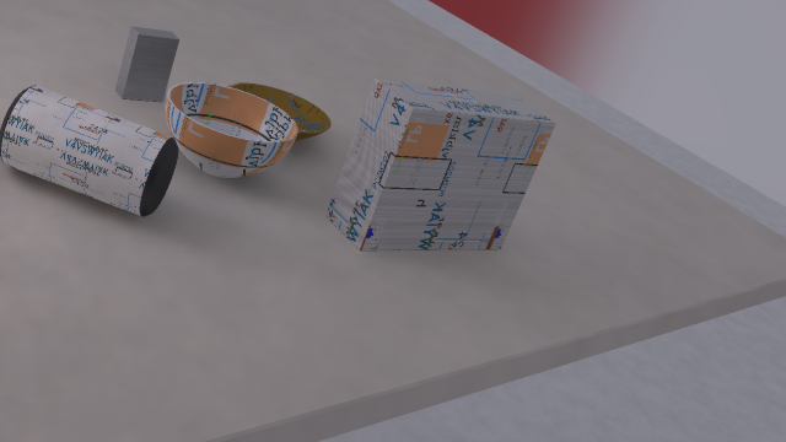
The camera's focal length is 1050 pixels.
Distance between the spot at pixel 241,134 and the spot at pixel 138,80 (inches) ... 4.8
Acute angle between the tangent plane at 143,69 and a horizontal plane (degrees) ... 90
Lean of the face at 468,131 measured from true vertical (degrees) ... 0
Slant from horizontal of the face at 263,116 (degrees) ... 76
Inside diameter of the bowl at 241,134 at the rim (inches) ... 4.5
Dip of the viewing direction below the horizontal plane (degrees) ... 23
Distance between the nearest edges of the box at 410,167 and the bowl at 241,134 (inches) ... 2.0
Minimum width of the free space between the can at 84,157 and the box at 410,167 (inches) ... 5.9
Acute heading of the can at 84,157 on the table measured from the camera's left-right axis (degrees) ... 8
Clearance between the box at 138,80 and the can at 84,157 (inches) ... 6.8
